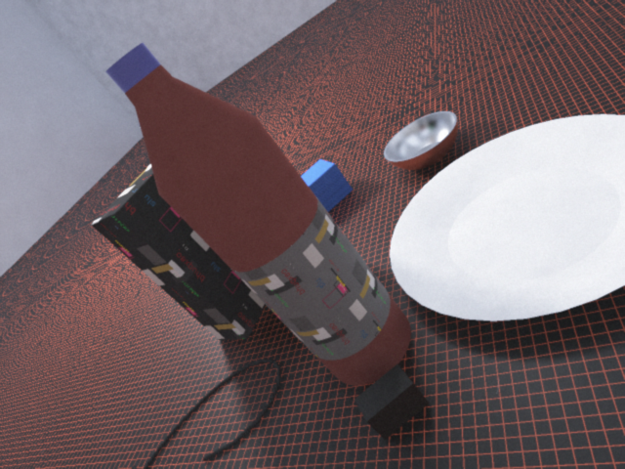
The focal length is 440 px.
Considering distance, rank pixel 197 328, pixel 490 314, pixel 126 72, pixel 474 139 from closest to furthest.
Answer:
pixel 126 72 → pixel 490 314 → pixel 474 139 → pixel 197 328

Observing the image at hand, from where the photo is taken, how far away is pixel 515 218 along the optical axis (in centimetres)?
42.0

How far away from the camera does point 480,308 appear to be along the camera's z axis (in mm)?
348

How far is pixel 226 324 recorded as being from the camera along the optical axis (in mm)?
536

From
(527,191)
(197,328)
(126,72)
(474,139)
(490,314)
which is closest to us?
(126,72)

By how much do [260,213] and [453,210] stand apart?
0.875 feet

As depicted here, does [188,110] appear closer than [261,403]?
Yes

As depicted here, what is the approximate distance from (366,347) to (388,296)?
1.97 inches

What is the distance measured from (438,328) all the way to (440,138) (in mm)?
326

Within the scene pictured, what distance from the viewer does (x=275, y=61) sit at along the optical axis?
2.202 metres

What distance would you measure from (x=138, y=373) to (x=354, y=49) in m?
1.139

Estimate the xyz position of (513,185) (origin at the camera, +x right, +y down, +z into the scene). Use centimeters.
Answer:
(21.0, -5.2, 45.7)

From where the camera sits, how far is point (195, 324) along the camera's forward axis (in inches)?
25.57

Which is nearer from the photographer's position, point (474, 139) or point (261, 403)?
point (261, 403)

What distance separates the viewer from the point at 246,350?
1.729ft

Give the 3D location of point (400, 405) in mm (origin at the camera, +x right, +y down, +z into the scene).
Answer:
(66, 128, 327)

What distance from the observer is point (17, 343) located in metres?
1.156

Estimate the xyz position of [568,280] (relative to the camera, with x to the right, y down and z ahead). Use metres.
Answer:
(0.194, 0.035, 0.331)

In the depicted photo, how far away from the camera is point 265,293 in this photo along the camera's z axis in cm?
33.3

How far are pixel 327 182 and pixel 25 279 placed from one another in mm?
1676

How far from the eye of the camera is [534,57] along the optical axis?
2.109 feet

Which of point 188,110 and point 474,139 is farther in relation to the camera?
point 474,139

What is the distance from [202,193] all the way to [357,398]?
19.7 centimetres
